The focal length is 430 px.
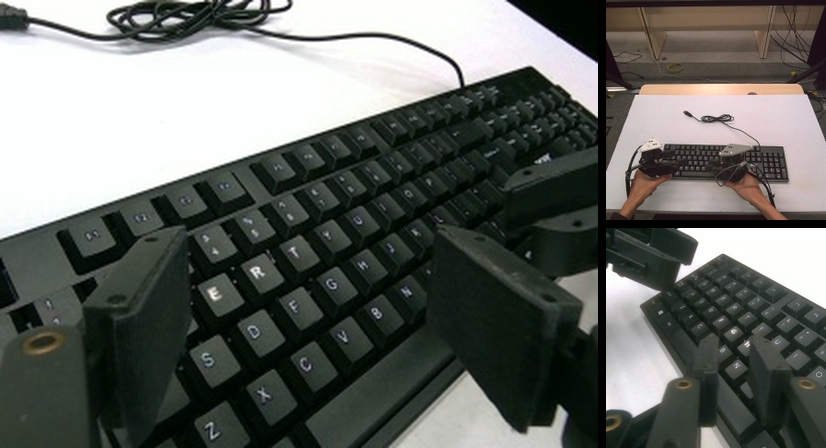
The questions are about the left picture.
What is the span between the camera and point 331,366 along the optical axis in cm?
15.0

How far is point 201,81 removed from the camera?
0.254 m

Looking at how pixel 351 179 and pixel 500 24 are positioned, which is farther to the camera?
pixel 500 24

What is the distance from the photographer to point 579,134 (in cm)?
31.9

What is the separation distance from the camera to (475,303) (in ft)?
0.281

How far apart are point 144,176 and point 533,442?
0.205 m

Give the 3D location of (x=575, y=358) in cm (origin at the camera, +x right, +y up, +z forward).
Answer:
(4.3, -2.1, 6.8)

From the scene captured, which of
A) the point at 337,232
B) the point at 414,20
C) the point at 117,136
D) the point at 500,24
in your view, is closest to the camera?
the point at 337,232

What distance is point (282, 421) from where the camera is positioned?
0.135 metres

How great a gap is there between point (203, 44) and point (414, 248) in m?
0.190

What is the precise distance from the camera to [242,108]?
9.83 inches

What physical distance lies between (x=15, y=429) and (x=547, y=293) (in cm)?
7.8

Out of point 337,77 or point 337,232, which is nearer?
point 337,232

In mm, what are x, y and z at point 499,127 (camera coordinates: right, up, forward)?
(130, 64, 285)

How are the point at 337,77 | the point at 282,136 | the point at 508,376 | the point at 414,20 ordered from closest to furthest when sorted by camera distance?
the point at 508,376
the point at 282,136
the point at 337,77
the point at 414,20

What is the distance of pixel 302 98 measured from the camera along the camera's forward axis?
0.900 ft

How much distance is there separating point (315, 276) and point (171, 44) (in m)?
0.186

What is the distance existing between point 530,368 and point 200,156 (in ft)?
0.590

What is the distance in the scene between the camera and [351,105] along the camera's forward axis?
28.7 centimetres

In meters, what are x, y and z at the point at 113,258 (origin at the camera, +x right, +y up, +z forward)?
(-0.067, -0.012, 0.149)

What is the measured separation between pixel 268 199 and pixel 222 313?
2.38 inches

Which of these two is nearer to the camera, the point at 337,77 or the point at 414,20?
the point at 337,77

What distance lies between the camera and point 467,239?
0.091 m
